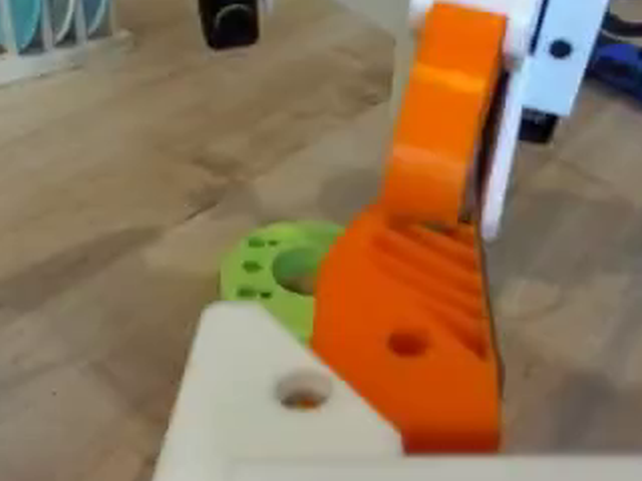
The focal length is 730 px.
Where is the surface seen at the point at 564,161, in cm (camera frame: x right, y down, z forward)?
(18.5, -6.0, 53.4)

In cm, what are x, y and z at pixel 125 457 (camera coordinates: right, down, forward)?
(-8.1, 9.1, 32.4)

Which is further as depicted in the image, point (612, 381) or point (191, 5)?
point (191, 5)

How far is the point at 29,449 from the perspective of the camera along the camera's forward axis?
32.5 cm

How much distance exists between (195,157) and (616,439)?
12.32 inches

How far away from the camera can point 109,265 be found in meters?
0.413

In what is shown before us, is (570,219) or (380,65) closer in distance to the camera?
(570,219)

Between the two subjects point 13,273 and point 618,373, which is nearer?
point 618,373

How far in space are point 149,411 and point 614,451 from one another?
216mm

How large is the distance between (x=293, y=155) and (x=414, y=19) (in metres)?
0.326

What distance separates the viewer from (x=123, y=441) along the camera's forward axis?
32.9 centimetres

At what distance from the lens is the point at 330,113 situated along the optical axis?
55.8 cm

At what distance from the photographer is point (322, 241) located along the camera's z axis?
0.408 meters

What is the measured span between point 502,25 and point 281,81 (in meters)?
0.431

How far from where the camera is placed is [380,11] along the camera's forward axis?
0.284 meters

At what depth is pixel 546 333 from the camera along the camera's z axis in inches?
15.50

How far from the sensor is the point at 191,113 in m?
0.541

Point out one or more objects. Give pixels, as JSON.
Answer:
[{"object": "lime-green ring", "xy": [269, 261]}]
